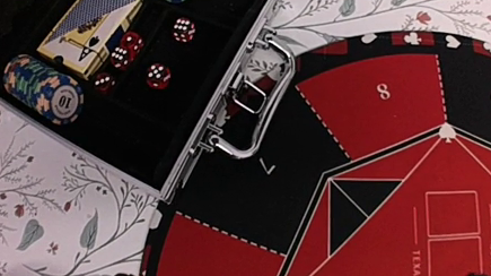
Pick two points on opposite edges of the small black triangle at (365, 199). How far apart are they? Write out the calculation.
Physical size ≈ 2.3 cm
Endpoints: (365, 212), (366, 181)
Size in pixels = sqrt((366 - 365)^2 + (212 - 181)^2) = 31 px
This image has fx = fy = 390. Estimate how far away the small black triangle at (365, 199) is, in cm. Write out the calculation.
Depth = focal length * physical size / size in pixels = 390 * 2.3 / 31 = 28.9 cm
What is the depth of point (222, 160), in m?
0.289
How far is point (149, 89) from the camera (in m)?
0.300
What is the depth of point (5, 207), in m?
0.262
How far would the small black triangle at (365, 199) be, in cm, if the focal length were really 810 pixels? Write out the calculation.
Depth = focal length * physical size / size in pixels = 810 * 2.3 / 31 = 60.1 cm
